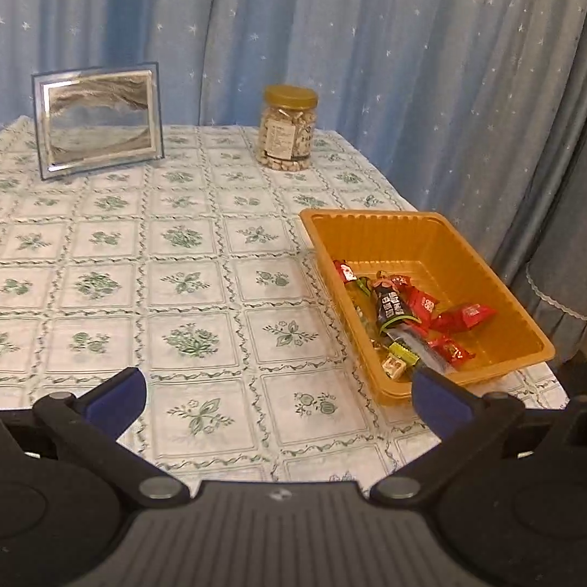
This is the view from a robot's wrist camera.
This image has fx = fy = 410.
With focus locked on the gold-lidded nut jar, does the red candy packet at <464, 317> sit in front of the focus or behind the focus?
In front of the focus

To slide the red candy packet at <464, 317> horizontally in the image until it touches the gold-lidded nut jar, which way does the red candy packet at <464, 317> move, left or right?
Left

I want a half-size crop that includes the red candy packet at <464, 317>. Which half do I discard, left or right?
Left

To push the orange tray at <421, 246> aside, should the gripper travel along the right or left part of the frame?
Right

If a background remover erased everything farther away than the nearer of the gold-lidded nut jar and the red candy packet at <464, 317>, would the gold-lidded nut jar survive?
No

